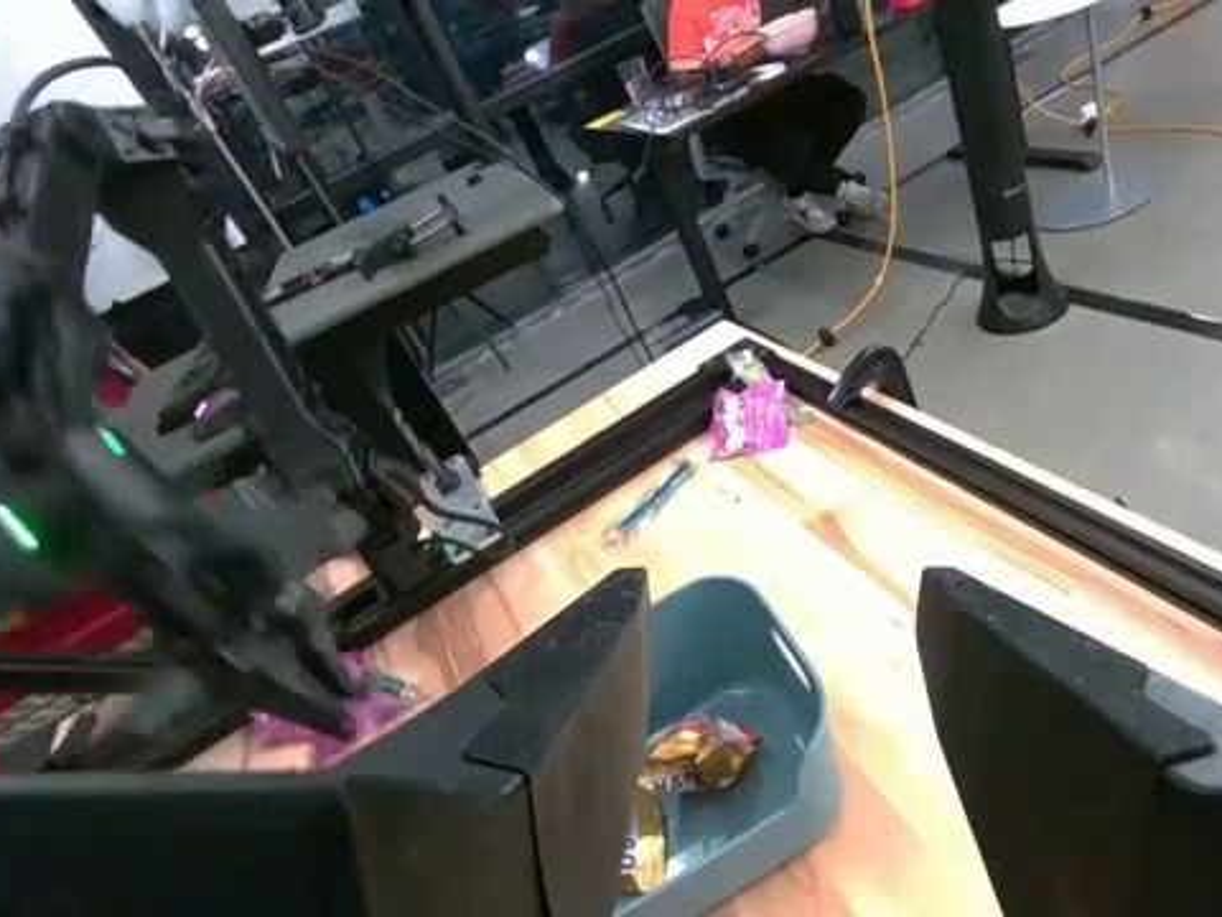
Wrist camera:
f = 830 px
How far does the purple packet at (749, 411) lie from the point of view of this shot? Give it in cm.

73.5 cm

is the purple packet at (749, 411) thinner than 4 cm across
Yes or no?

no

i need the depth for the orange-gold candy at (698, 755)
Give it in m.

0.449 m

